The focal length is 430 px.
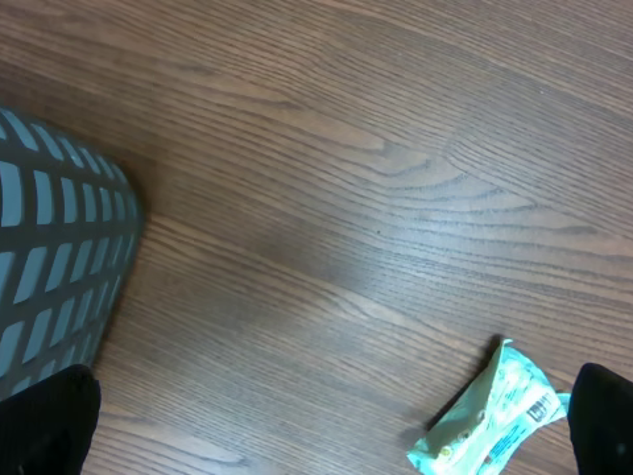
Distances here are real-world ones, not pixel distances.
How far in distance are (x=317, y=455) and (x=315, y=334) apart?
10.3 cm

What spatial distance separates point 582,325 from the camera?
34.6 centimetres

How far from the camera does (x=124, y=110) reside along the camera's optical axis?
341 mm

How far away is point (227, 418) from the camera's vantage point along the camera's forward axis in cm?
35.4

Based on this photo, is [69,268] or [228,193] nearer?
[69,268]

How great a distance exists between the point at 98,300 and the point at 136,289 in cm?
7.1

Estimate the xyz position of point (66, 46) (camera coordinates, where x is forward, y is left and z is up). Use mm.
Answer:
(339, 198, 151)

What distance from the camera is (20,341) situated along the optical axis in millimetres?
193

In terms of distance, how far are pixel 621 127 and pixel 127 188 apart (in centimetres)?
38.3

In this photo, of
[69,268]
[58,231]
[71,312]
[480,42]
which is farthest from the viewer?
[480,42]

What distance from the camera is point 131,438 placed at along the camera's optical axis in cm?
35.7

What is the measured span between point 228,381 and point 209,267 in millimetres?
96

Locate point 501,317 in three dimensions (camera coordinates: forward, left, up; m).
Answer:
(0.346, -0.152, -0.065)

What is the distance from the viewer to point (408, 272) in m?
0.345

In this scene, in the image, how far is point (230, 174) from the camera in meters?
0.343

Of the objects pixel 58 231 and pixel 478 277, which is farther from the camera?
pixel 478 277

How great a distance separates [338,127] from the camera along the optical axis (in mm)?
340

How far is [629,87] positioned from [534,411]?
0.267m

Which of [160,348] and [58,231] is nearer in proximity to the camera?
[58,231]

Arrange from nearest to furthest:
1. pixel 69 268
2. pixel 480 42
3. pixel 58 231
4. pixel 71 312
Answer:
1. pixel 58 231
2. pixel 69 268
3. pixel 71 312
4. pixel 480 42

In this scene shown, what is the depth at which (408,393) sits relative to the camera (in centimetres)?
35.1

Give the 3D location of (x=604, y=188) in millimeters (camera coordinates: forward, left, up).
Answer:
(340, -233, 40)

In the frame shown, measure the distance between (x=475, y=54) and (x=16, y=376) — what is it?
1.200ft
